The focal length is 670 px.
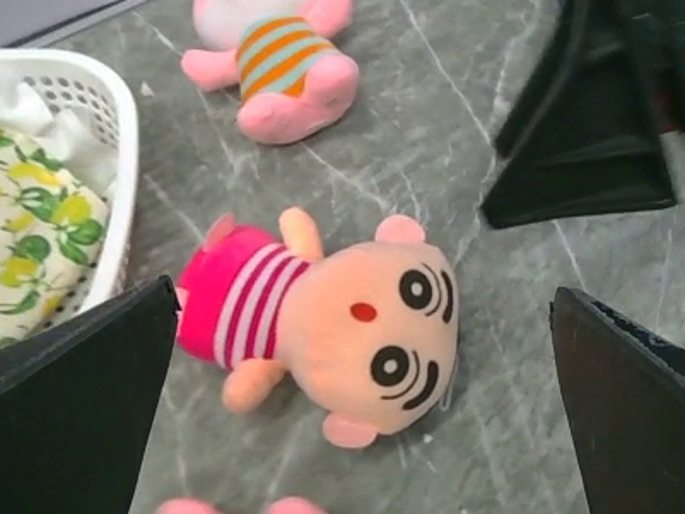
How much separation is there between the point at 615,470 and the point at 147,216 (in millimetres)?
440

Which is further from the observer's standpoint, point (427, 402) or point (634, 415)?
point (427, 402)

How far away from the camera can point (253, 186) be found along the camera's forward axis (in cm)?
51.2

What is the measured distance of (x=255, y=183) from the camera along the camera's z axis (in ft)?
1.683

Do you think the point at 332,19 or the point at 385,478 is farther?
the point at 332,19

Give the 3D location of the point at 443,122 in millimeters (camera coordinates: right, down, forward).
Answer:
(83, -111, 540)

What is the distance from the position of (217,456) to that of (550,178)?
0.271 m

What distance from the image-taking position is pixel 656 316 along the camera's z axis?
0.459 metres

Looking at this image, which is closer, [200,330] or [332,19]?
[200,330]

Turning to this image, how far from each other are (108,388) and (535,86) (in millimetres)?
275

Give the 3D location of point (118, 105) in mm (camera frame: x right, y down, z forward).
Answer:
(-144, -98, 436)

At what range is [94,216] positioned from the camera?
1.489 ft

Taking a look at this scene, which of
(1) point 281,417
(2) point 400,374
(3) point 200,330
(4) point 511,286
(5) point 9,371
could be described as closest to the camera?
(5) point 9,371

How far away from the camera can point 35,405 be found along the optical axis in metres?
0.096

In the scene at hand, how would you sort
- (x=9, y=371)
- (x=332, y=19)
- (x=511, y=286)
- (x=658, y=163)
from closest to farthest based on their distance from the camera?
1. (x=9, y=371)
2. (x=658, y=163)
3. (x=511, y=286)
4. (x=332, y=19)

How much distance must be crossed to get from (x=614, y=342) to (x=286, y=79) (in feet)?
1.340

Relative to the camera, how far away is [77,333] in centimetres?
11.4

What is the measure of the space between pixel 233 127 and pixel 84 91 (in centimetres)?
11.8

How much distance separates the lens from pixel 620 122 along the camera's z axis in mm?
245

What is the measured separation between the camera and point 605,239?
48.8 cm

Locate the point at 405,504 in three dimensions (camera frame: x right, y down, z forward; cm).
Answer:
(3.8, 14.8, 40.7)

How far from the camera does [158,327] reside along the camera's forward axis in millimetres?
143

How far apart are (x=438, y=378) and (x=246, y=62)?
0.910 feet
